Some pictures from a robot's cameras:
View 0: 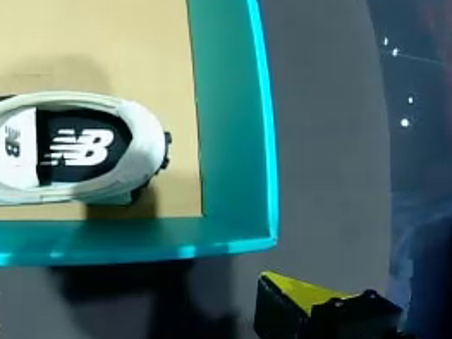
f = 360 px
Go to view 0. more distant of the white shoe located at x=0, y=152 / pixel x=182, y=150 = pixel x=182, y=150
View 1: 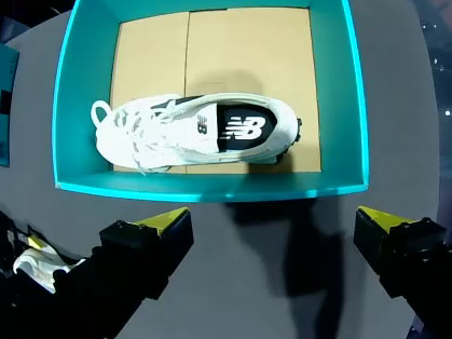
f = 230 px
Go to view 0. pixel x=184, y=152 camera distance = 35.7 cm
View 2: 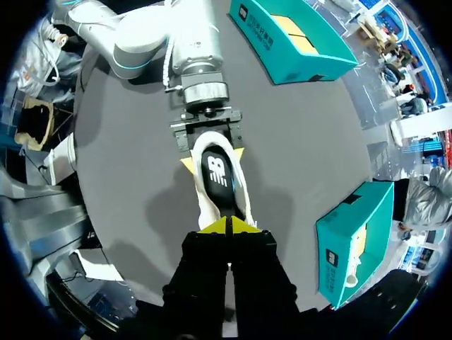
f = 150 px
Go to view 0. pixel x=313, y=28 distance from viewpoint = 43.5 cm
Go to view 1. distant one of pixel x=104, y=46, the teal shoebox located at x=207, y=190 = pixel x=104, y=46
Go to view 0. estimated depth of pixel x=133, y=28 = 34.0 cm
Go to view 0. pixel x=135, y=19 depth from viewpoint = 34.0 cm
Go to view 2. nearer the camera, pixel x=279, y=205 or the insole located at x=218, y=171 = the insole located at x=218, y=171
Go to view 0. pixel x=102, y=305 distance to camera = 32.7 cm
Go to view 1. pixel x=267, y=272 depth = 36.5 cm
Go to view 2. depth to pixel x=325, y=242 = 31.5 cm
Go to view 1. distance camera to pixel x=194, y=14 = 32.8 cm
